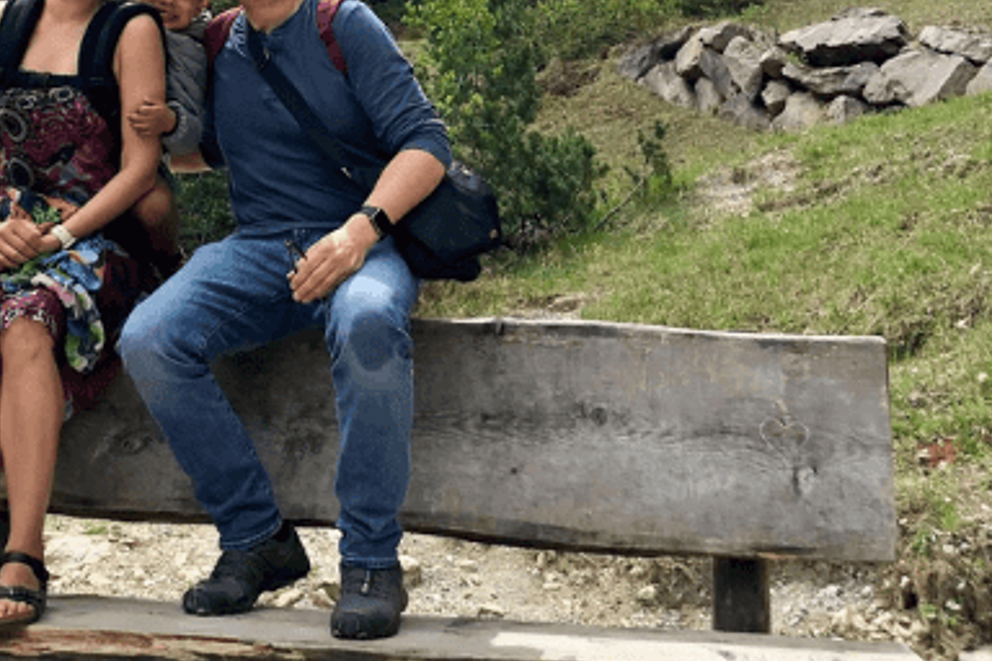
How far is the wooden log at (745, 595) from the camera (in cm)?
302.3
